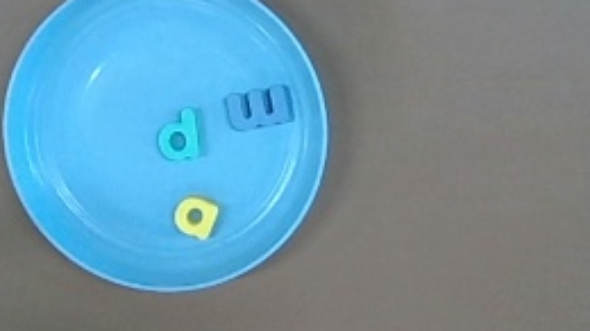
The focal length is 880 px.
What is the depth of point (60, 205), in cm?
55.2
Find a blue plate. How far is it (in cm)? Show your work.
Pixel: (166, 103)
Edge pixels: (13, 181), (319, 79)
Size in pixels = √((319 - 13)² + (181 - 79)²) = 323 px
Real size ≈ 19.7 cm
Depth = focal length × real size / size in pixels = 880 × 19.7 / 323 = 53.7 cm
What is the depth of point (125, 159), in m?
0.56
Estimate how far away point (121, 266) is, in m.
0.55
